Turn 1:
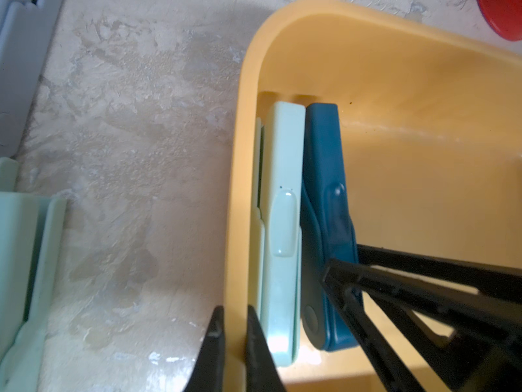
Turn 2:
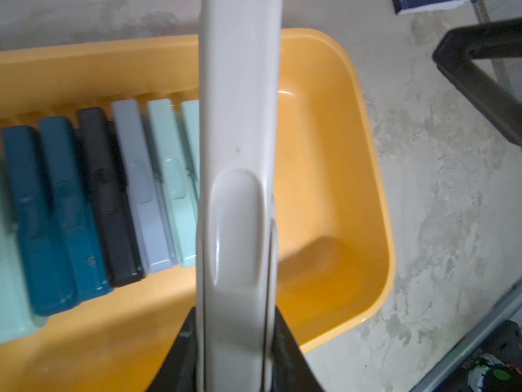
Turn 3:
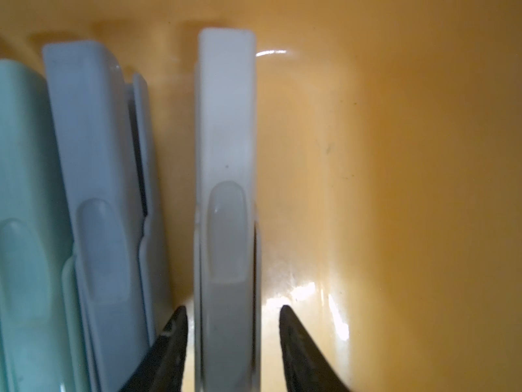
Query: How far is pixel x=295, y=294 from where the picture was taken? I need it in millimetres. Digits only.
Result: 117
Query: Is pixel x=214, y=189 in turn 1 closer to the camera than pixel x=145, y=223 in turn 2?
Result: yes
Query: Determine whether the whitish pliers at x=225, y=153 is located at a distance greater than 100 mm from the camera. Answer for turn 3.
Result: no
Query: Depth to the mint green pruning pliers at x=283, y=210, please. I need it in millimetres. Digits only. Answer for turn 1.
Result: 128
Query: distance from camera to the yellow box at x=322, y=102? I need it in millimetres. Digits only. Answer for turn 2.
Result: 258
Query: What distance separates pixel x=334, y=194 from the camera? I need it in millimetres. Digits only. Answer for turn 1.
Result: 139
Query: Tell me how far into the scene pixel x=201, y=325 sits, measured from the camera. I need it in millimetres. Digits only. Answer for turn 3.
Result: 76
